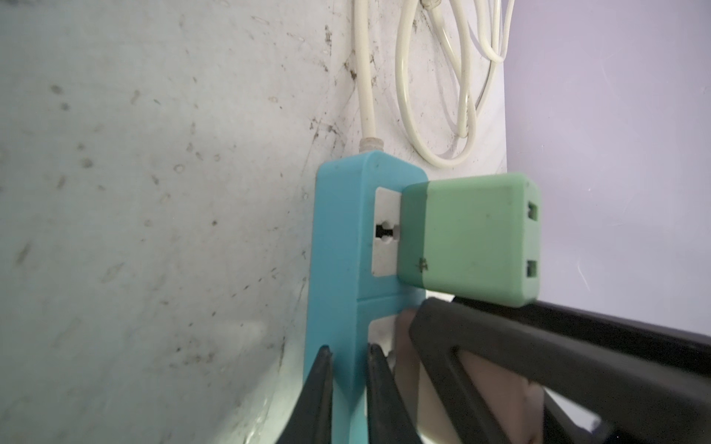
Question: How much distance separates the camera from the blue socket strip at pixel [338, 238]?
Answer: 100 mm

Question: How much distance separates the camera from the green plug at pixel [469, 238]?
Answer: 88 mm

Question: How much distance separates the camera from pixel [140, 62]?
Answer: 72 mm

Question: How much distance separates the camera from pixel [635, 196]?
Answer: 339 mm

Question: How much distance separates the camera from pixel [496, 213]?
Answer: 83 mm

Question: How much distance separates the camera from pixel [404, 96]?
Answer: 147 mm

